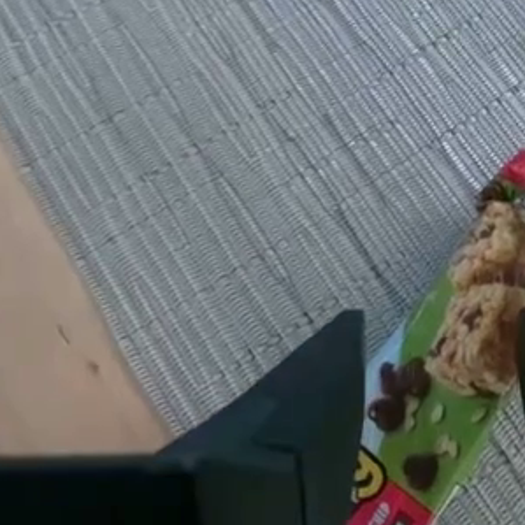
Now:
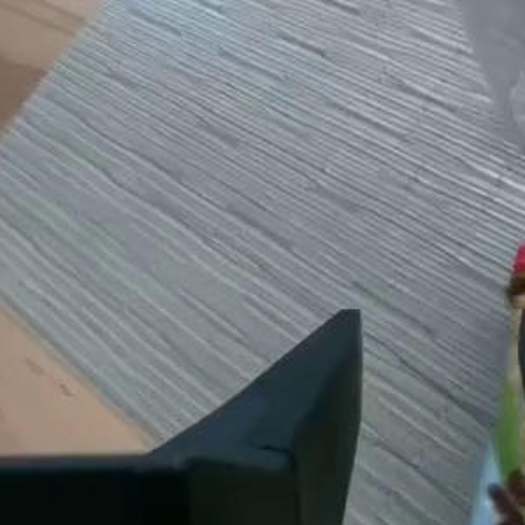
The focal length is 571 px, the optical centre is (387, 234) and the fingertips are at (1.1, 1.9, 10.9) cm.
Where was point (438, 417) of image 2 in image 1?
[353, 282]
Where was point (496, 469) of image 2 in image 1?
[396, 352]
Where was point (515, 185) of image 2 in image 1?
out of view
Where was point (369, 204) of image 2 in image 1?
[378, 48]
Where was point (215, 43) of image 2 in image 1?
out of view
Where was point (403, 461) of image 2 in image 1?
[302, 313]
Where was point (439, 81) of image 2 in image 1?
out of view
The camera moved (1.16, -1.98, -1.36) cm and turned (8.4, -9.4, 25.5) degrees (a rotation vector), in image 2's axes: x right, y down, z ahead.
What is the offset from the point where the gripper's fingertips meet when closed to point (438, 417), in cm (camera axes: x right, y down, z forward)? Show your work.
In image 1: (353, 282)
Lens distortion: small
Without the rotation = (353, 282) rotated by (-8.4, 9.4, -25.5) degrees = (488, 355)
Disparity in y = 355 - 417 = -62 px
Pixels from centre = 355 - 234 = 121 px
Depth = (focal length * move down - pixels from centre * move ahead) / disparity = (571 * (-1.98) - 121 * (-1.36)) / (-62) = (-1130.58 - (-164.56)) / (-62) = -966.02 / (-62) = 15.6 cm
Right of the camera = (x - centre x) * depth / focal length = (438 - 387) * 15.6 / 571 = 1.4 cm
Down from the camera = (y - centre y) * depth / focal length = (417 - 234) * 15.6 / 571 = 5.0 cm
Offset = (right, down, depth) - fingertips = (1.4, 5.0, 15.6) - (1.1, 1.9, 10.9) = (0.3, 3.1, 4.7) cm
Between the fingers? no
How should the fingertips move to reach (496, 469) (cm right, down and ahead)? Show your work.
In image 1: (396, 352)
Lens distortion: small
Without the rotation = (396, 352) rotated by (-8.4, 9.4, -25.5) degrees = (563, 406)
Disparity in x = 563 - 496 = 67 px
Pixels from centre = 563 - 387 = 176 px
Depth = (focal length * move right - pixels from centre * move ahead) / disparity = (571 * 1.16 - 176 * (-1.36)) / 67 = (662.36 - (-239.36)) / 67 = 901.72 / 67 = 13.5 cm
Right of the camera = (x - centre x) * depth / focal length = (496 - 387) * 13.5 / 571 = 2.6 cm
Down from the camera = (y - centre y) * depth / focal length = (469 - 234) * 13.5 / 571 = 5.6 cm
Offset = (right, down, depth) - fingertips = (2.6, 5.6, 13.5) - (1.1, 1.9, 10.9) = (1.5, 3.7, 2.6) cm
Between the fingers? no
